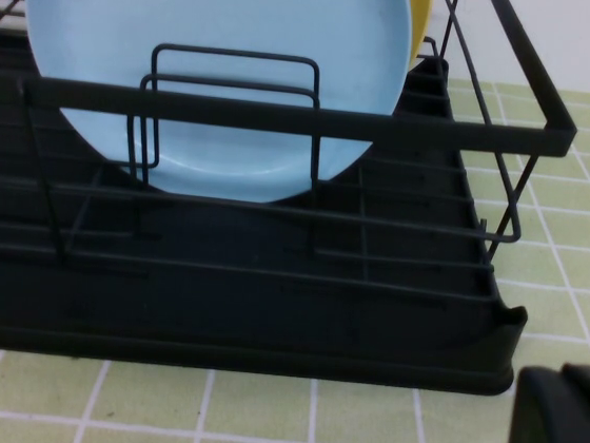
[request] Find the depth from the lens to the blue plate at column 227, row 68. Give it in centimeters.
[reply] About 35 cm
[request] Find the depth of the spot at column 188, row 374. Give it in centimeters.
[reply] About 29 cm
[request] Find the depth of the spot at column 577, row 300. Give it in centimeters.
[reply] About 35 cm
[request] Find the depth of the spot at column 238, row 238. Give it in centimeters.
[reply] About 35 cm
